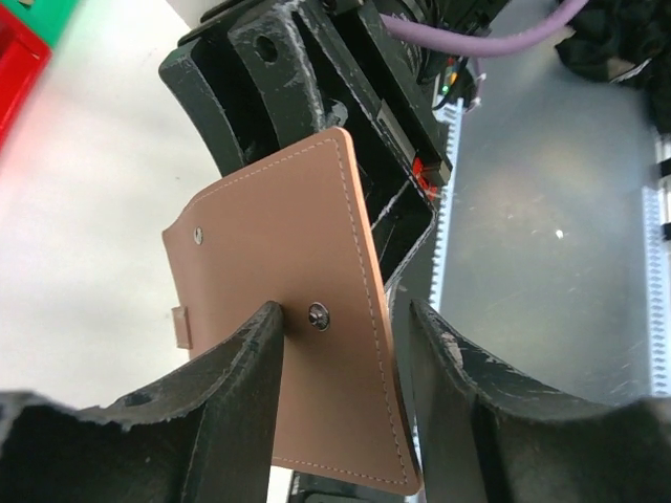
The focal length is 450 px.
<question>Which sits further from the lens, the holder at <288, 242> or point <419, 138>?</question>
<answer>Farther: point <419, 138></answer>
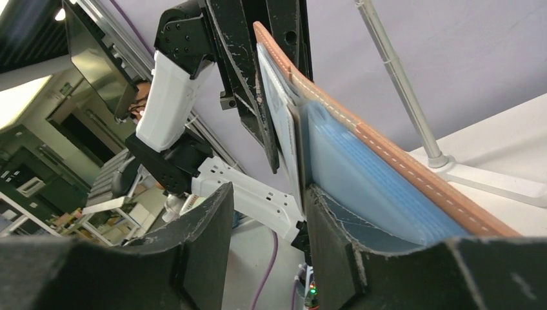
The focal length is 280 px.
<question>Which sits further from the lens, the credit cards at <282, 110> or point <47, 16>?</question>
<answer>Farther: point <47, 16></answer>
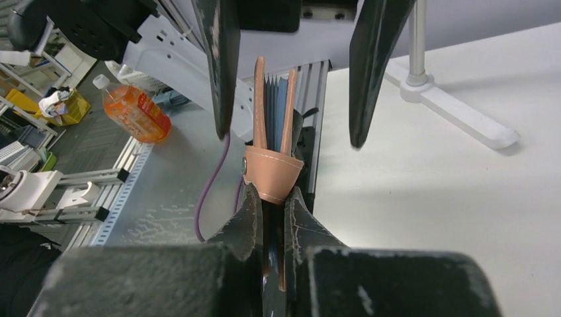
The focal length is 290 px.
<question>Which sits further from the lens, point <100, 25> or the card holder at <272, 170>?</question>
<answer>Farther: point <100, 25></answer>
